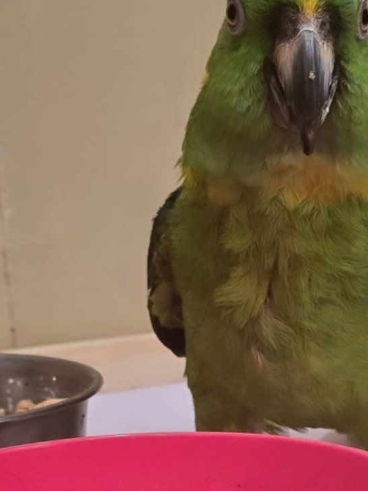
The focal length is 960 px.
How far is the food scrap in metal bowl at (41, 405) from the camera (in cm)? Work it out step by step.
Endpoints: (14, 408), (63, 400)
Physical size ≈ 2.2 cm
Apparent size = √((63 - 14)² + (408 - 400)²) = 50 px
Depth = focal length · physical size / apparent size = 960 · 2.2 / 50 = 42.2 cm
